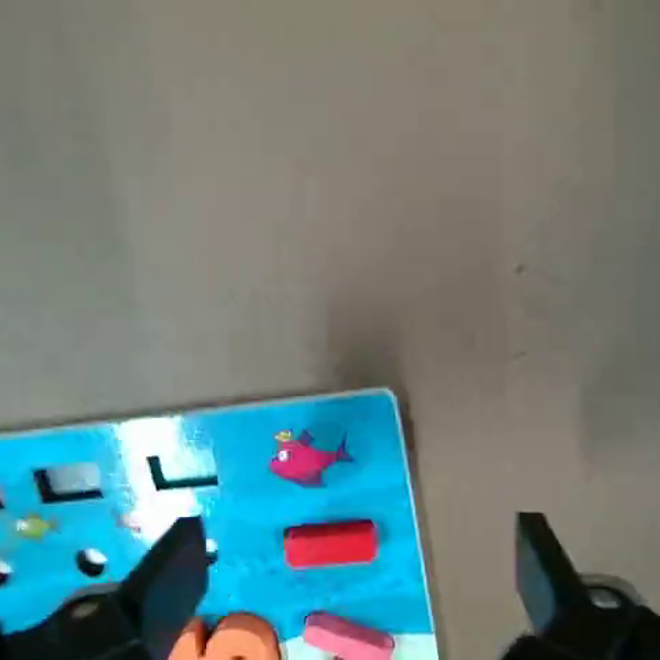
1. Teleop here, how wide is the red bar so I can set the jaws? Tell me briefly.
I'd estimate 15 mm.
